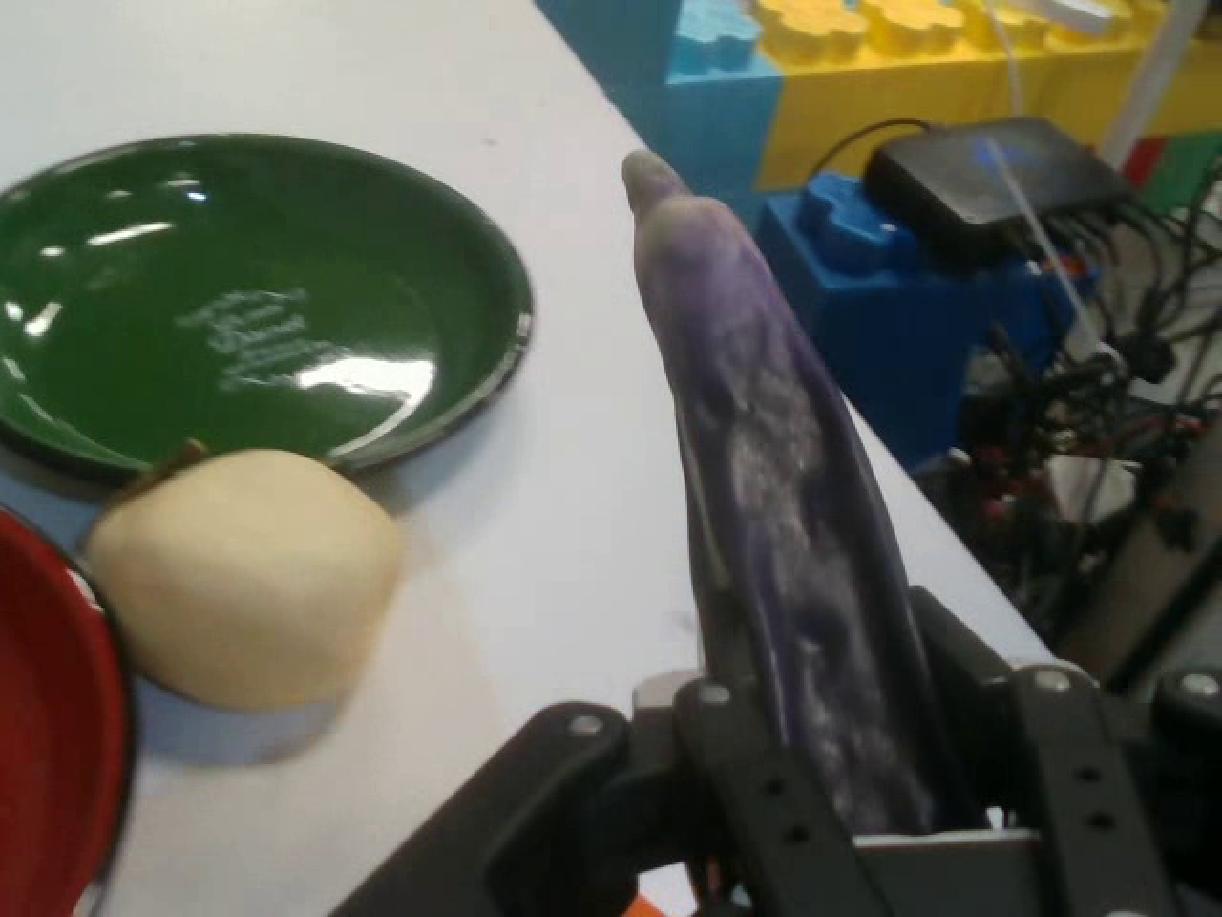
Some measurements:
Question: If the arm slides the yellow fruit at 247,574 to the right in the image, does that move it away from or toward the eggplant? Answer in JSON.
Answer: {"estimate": "toward"}

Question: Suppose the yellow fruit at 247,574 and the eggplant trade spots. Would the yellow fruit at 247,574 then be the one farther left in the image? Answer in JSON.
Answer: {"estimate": "no"}

